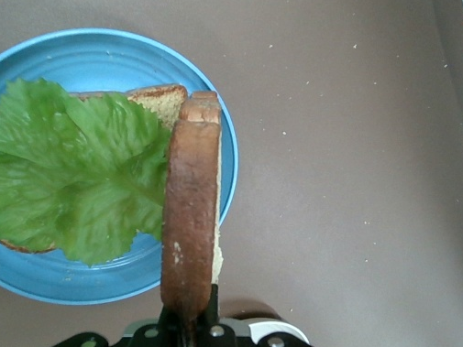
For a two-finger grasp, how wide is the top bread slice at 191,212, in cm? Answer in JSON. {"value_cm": 1.8}
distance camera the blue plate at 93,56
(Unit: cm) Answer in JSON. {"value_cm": 23.0}
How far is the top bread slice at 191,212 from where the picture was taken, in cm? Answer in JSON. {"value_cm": 11.5}
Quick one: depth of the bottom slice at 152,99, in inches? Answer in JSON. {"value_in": 9.6}
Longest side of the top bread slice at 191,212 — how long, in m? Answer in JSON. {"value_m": 0.094}
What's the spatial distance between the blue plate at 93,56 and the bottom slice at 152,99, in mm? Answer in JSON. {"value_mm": 46}
